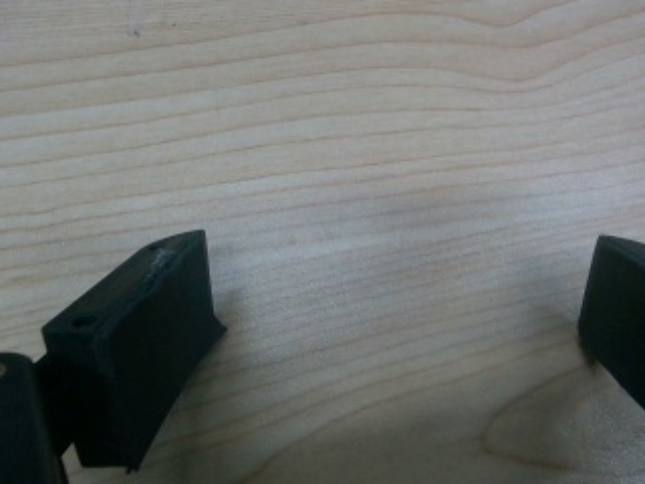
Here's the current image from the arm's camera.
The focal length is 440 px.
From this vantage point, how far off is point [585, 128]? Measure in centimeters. It's roughly 12.0cm from the lens.
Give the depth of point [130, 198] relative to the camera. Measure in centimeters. 12.0cm.
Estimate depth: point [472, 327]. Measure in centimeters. About 9.8cm.
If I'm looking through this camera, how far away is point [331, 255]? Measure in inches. The depth is 4.3in.
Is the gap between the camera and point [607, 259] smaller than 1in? no
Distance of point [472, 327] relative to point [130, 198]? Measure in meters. That's roughly 0.093m.
